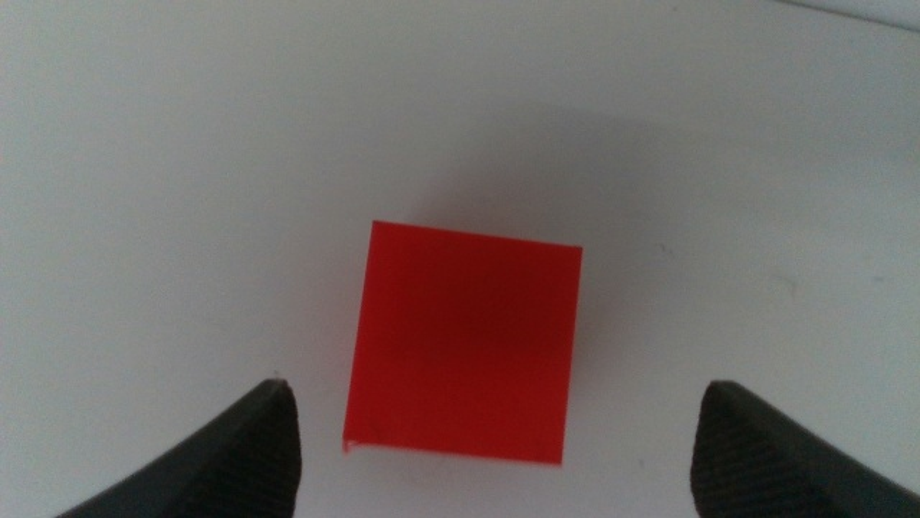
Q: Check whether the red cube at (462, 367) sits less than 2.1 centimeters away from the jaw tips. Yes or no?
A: no
